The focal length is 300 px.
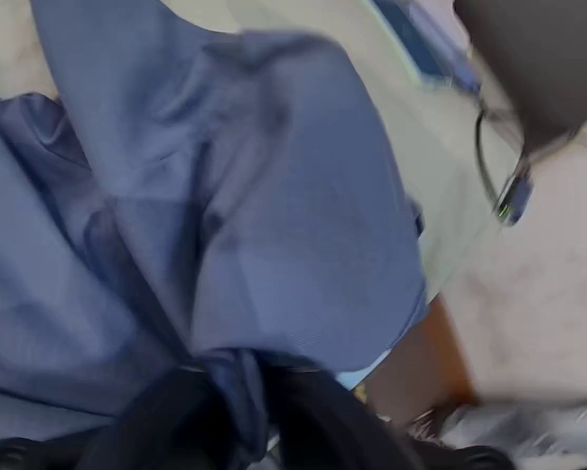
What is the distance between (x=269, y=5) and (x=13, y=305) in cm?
23.8

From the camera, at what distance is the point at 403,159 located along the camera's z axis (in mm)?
198

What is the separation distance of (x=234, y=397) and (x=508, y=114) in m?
0.478

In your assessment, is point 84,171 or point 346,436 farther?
point 84,171

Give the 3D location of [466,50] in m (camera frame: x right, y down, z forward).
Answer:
(0.258, -0.253, 0.333)

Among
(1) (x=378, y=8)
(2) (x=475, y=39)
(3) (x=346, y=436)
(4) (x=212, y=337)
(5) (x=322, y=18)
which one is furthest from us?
(2) (x=475, y=39)

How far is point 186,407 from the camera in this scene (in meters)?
0.064

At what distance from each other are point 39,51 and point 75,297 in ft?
0.414

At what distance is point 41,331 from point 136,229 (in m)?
0.058

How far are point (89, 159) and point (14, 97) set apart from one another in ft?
0.190

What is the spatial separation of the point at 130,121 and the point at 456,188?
0.235m

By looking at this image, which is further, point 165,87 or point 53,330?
point 165,87

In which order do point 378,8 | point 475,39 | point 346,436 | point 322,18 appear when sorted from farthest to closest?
point 475,39 → point 378,8 → point 322,18 → point 346,436

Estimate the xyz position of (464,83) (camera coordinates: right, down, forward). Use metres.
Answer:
(0.210, -0.174, 0.296)

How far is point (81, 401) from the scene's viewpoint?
0.087 metres

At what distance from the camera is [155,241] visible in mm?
104

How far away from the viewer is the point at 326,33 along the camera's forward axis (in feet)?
0.641

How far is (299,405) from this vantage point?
70 millimetres

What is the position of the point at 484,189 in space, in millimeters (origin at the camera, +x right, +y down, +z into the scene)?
(184, -39, 252)

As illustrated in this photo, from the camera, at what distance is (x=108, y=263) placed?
0.104 meters

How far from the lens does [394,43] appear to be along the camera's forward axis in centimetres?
24.4

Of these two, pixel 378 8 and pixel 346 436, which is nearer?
pixel 346 436

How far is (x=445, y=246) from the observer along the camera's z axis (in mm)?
200
